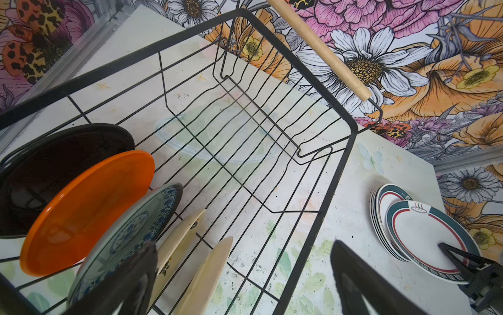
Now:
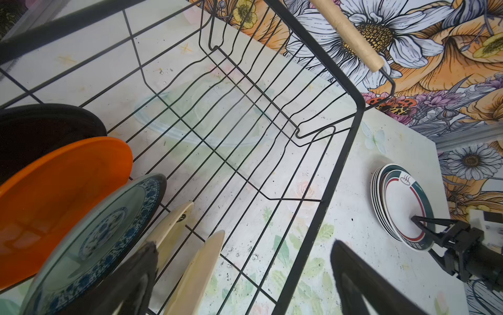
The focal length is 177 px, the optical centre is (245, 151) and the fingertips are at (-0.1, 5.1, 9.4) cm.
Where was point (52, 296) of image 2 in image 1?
[86, 285]
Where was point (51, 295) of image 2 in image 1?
[85, 284]
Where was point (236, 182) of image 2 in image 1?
[242, 196]
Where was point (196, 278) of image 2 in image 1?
[203, 283]
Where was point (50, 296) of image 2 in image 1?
[85, 284]
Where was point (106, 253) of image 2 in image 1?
[126, 254]
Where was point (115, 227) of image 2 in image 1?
[137, 230]
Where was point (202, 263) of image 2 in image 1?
[211, 268]
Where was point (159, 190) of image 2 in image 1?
[175, 199]
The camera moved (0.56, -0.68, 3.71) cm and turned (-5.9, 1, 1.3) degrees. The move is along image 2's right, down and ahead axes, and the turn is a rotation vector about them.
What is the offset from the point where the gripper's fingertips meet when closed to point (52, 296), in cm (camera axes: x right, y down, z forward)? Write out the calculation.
Same point in image 1: (86, 285)
Lens distortion: small
Without the rotation = (86, 285) rotated by (5.9, -1, -1.3) degrees = (94, 263)
Disparity in x = 94 − 52 = 42 px
Pixels from centre = 94 − 245 = -151 px
Depth = (focal length × move right − pixels from centre × move ahead) ÷ disparity = (177 × 0.56 − (-151) × 3.71) ÷ 42 = (99.12 − (-560.21)) ÷ 42 = 659.33 ÷ 42 = 15.7 cm
Right of the camera ≈ -17.1 cm
Down from the camera ≈ 12.1 cm
From the fingertips = (right, down, depth) − fingertips = (-17.1, 12.1, 15.7) − (-0.1, 5.1, 9.4) = (-17.0, 7.0, 6.3) cm
Between the fingers? no
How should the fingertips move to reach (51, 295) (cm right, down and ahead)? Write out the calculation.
Same point in image 1: (85, 284)
Lens distortion: small
Without the rotation = (85, 284) rotated by (5.9, -1, -1.3) degrees = (93, 262)
Disparity in x = 93 − 51 = 42 px
Pixels from centre = 93 − 245 = -152 px
Depth = (focal length × move right − pixels from centre × move ahead) ÷ disparity = (177 × 0.56 − (-152) × 3.71) ÷ 42 = (99.12 − (-563.92)) ÷ 42 = 663.04 ÷ 42 = 15.8 cm
Right of the camera ≈ -17.3 cm
Down from the camera ≈ 12.1 cm
From the fingertips = (right, down, depth) − fingertips = (-17.3, 12.1, 15.8) − (-0.1, 5.1, 9.4) = (-17.2, 7.0, 6.4) cm
Between the fingers? no
